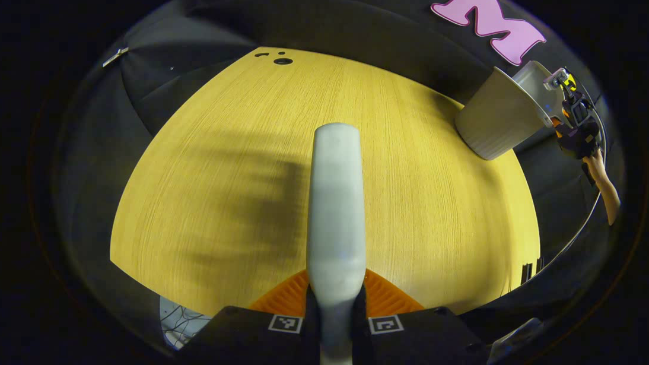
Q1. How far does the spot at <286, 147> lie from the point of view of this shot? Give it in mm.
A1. 265 mm

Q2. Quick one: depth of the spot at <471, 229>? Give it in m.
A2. 0.262 m

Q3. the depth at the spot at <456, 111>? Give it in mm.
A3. 467 mm

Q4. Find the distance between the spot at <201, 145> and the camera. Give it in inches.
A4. 9.4 in

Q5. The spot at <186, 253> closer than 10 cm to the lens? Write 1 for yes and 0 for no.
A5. 0

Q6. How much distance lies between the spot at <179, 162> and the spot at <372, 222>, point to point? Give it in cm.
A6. 29.0 cm

